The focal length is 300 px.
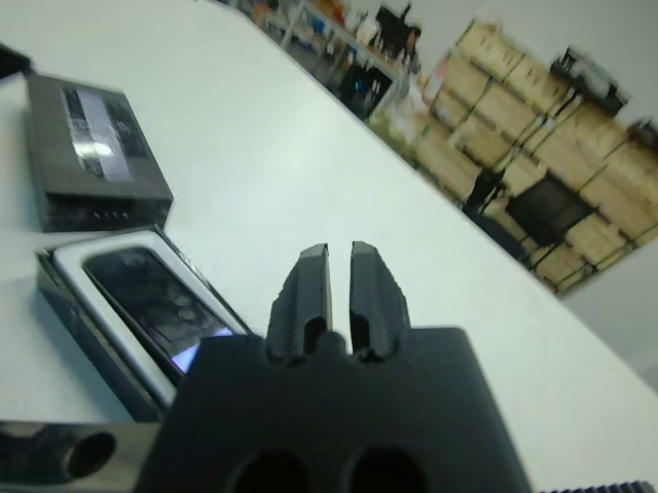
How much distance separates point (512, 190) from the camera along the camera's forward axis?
2379 millimetres

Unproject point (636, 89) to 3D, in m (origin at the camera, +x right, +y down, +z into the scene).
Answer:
(2.250, -1.317, 2.213)

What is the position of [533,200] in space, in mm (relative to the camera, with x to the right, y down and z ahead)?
(1356, -440, 2138)

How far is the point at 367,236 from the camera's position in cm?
31.2

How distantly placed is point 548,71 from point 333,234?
2.96 meters

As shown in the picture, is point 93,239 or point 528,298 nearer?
point 93,239

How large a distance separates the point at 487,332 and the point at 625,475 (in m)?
0.17

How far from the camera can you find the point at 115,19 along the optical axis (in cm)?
34.0

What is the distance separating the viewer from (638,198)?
202.5 centimetres

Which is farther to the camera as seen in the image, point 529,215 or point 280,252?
point 529,215

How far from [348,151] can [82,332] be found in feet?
1.37

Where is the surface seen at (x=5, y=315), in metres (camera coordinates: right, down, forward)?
(-0.126, 0.020, 0.110)

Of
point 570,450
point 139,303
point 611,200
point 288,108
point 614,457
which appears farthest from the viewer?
point 611,200

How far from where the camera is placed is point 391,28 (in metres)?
3.30

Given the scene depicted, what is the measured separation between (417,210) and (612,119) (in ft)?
9.20

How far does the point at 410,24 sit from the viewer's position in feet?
10.70

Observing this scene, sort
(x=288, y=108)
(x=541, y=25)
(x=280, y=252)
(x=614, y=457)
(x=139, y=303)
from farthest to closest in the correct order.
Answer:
1. (x=541, y=25)
2. (x=288, y=108)
3. (x=614, y=457)
4. (x=280, y=252)
5. (x=139, y=303)

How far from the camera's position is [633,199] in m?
2.04

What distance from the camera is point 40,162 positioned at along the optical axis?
13.4 centimetres

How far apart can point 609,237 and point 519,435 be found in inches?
104.15

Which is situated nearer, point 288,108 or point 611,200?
point 288,108

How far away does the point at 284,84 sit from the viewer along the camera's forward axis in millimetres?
518

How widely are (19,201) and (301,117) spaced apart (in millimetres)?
374
